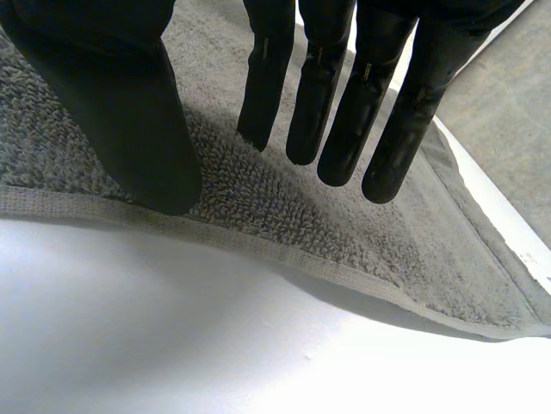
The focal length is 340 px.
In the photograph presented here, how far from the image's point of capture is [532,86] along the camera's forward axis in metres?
0.65

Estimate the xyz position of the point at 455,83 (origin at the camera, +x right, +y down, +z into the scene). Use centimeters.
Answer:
(43.6, -28.7, 79.9)

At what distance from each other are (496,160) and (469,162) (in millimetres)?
53

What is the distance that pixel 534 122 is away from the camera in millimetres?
632

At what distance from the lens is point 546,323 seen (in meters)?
0.26

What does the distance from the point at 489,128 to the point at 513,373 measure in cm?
64.6

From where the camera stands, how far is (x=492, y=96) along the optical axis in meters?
0.72

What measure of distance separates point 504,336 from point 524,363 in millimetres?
19

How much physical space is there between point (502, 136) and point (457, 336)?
0.64m

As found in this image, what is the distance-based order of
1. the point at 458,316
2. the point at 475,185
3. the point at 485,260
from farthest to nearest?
the point at 475,185, the point at 485,260, the point at 458,316

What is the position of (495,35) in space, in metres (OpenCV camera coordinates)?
(0.489, -0.369, 0.737)

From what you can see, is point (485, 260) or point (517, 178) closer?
point (485, 260)

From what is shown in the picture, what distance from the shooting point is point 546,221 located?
57.0cm

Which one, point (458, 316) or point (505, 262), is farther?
point (505, 262)

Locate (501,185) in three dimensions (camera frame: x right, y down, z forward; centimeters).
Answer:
(44.0, -3.5, 64.6)

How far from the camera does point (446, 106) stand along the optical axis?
804 mm

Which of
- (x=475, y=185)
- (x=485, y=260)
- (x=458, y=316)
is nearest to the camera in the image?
(x=458, y=316)

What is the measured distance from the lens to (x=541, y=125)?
62.1 centimetres

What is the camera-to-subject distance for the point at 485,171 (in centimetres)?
68.0

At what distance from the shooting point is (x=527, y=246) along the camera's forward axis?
1.667 ft

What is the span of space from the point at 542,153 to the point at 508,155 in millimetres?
56

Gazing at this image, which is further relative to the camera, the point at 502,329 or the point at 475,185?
the point at 475,185

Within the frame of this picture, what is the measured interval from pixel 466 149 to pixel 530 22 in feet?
0.93
